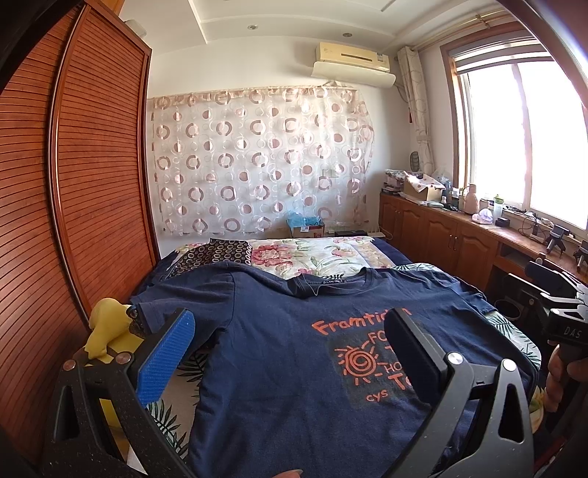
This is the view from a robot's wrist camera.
- Do you think pixel (314, 427) or pixel (359, 378) is closer to the camera?
- Pixel (314, 427).
- Locate the navy T-shirt and estimate the distance from the camera (inches).
- (279, 353), 12.2 inches
- What distance separates pixel (475, 192) from the camera?
- 49.9 inches.
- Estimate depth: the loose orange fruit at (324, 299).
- I can't tell, because I don't see any loose orange fruit.
- Which sits in front relative to the camera, the yellow stuffed toy or pixel (432, 86)?
- The yellow stuffed toy.
